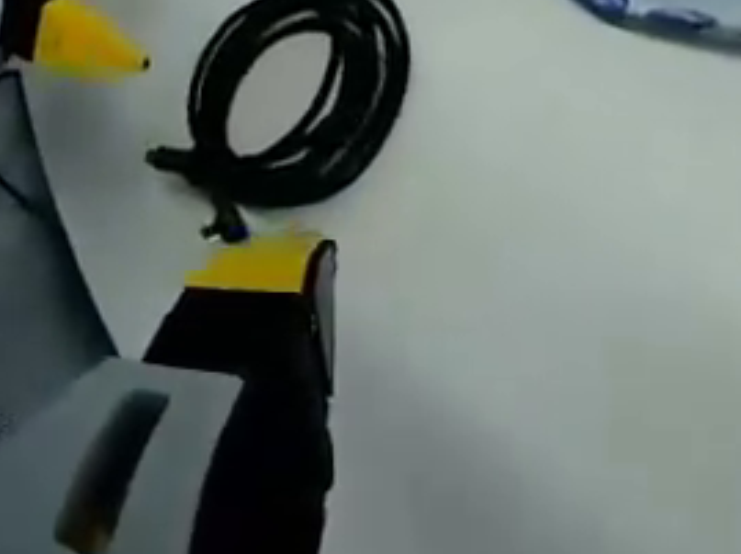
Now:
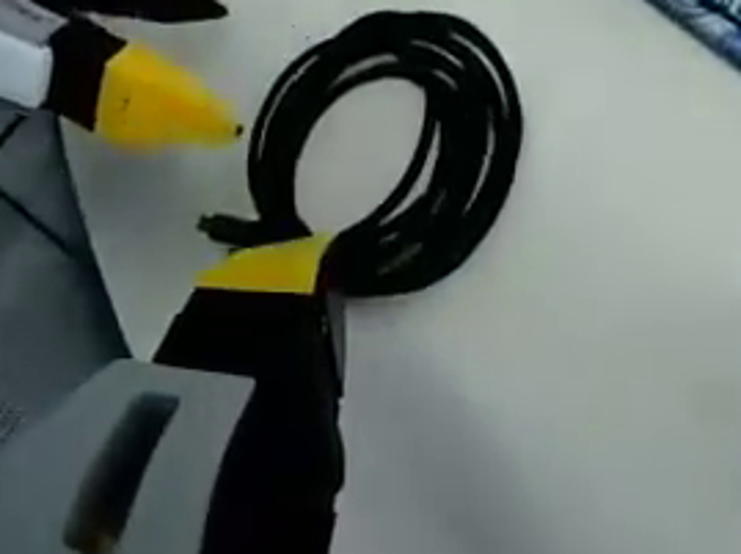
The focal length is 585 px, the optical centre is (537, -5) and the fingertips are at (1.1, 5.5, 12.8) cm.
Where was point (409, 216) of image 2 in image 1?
[315, 136]
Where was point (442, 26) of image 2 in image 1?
out of view
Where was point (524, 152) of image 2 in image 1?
[411, 85]
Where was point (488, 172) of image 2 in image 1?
[380, 97]
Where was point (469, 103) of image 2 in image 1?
[368, 45]
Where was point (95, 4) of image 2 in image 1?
out of view
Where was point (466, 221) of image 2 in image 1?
[361, 138]
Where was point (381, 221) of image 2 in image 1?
[293, 142]
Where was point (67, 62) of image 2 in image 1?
[14, 5]
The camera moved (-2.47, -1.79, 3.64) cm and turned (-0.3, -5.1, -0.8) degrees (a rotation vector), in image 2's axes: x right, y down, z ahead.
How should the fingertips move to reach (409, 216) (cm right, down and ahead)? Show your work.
Match in image 1: (315, 136)
Lens distortion: large, but it has little effect on this depth
Without the rotation = (315, 136) rotated by (0.3, 5.1, 0.8) degrees = (371, 126)
Disparity in y = 126 − 216 = -90 px
Pixels from centre = 126 − (-5) = 131 px
Depth = (focal length × move down − pixels from centre × move ahead) / disparity = (585 × (-1.79) − 131 × 3.64) / (-90) = (-1047.15 − 476.84) / (-90) = -1523.99 / (-90) = 16.9 cm
Right of the camera ≈ -4.0 cm
Down from the camera ≈ 6.9 cm
From the fingertips = (right, down, depth) − fingertips = (-4.0, 6.9, 16.9) − (1.1, 5.5, 12.8) = (-5.1, 1.4, 4.1) cm
Is that point where the fingertips would close? no
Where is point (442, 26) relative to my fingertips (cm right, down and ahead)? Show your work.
Match in image 1: out of view, so can't triangulate
Depth by eye ≈ 21.7 cm
Right of the camera = (x − centre x) × depth / focal length = (442 − 537) × 21.7 / 585 = -3.5 cm
Down from the camera = (y − centre y) × depth / focal length = (26 − (-5)) × 21.7 / 585 = 1.1 cm
From the fingertips = (right, down, depth) − fingertips = (-3.5, 1.1, 21.7) − (1.1, 5.5, 12.8) = (-4.6, -4.4, 8.9) cm
Is that point where the fingertips would close? no
